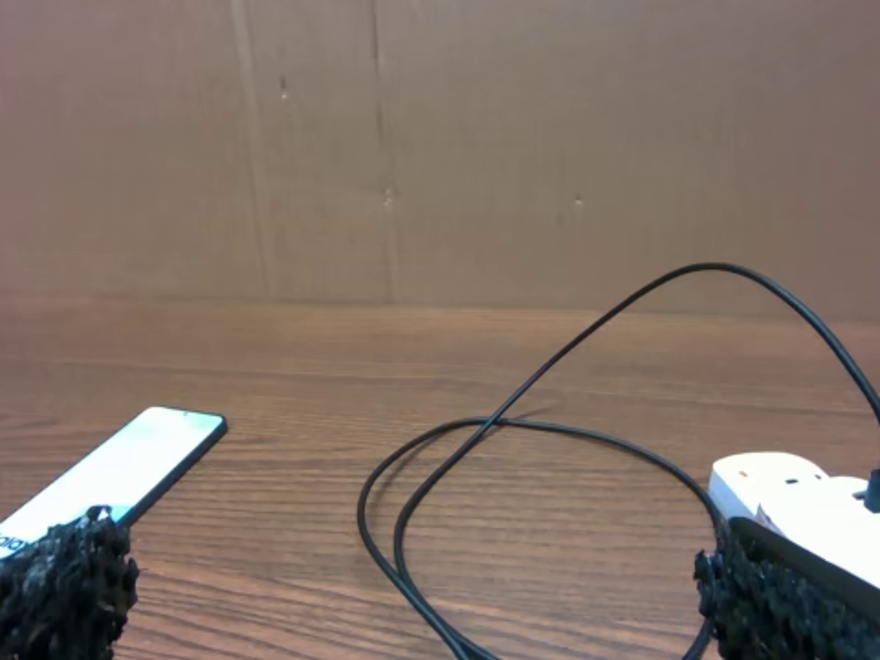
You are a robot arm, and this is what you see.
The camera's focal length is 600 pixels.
(1) How deep is the socket seen at (818, 505) relative to the fingertips, in the gripper's pointing direction? Answer in cm.
Solution: 14.6 cm
